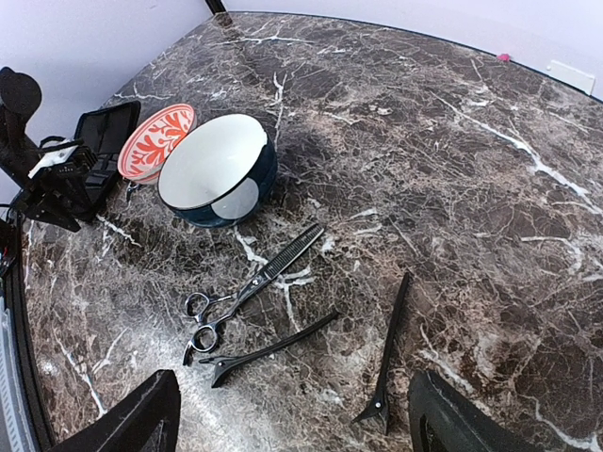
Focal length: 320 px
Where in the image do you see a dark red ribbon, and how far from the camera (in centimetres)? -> not visible
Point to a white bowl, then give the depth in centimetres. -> x=215, y=168, 31.7 centimeters
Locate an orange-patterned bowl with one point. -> x=155, y=141
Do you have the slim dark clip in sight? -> yes
